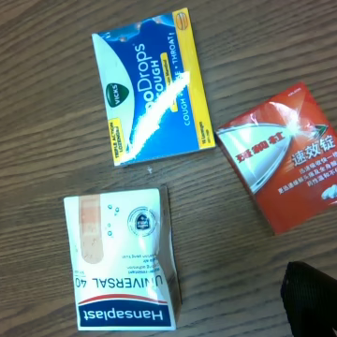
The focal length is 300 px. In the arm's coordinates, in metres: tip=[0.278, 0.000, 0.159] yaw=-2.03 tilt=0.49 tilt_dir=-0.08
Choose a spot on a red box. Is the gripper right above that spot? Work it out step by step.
Red box: pixel (295, 154)
Spot straight below the gripper: (172, 213)
Offset right in the picture ≈ 0.088 m
Offset up in the picture ≈ 0.048 m
Picture right, in the arm's axes = (cos(yaw), sin(yaw)) = (cos(-2.03), sin(-2.03)) = (-0.443, -0.896)
Picture up, in the arm's axes = (-sin(yaw), cos(yaw)) = (0.896, -0.443)
Move = offset right × picture right + offset up × picture up = 0.088 × (-0.443, -0.896) + 0.048 × (0.896, -0.443) = (0.004, -0.100) m
Goal = tip + move = (0.278, 0.000) + (0.004, -0.100) = (0.282, -0.100) m
Length of the move = √(0.004² + (-0.100)²) = 0.100 m
Lined up (within 0.02 m)? 0.100 ≥ 0.02, so no
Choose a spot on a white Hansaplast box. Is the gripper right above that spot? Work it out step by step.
White Hansaplast box: pixel (117, 258)
Spot straight below the gripper: (172, 213)
Offset right in the picture ≈ -0.038 m
Offset up in the picture ≈ -0.030 m
Picture right, in the arm's axes = (cos(yaw), sin(yaw)) = (cos(-2.03), sin(-2.03)) = (-0.443, -0.896)
Picture up, in the arm's axes = (-sin(yaw), cos(yaw)) = (0.896, -0.443)
Move = offset right × picture right + offset up × picture up = -0.038 × (-0.443, -0.896) + (-0.030) × (0.896, -0.443) = (-0.010, 0.047) m
Goal = tip + move = (0.278, 0.000) + (-0.010, 0.047) = (0.268, 0.047) m
Length of the move = √((-0.010)² + 0.047²) = 0.048 m
Lined up (within 0.02 m)? 0.048 ≥ 0.02, so no
